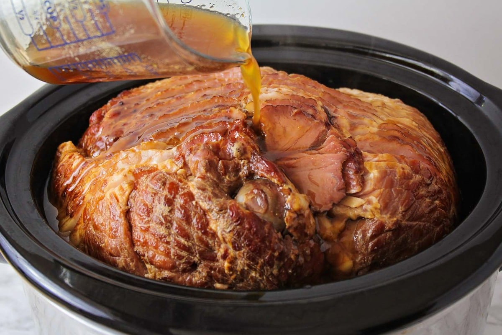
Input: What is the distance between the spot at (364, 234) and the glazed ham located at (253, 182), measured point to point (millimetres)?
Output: 76 mm.
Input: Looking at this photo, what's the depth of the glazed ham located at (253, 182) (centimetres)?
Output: 53.0 cm.
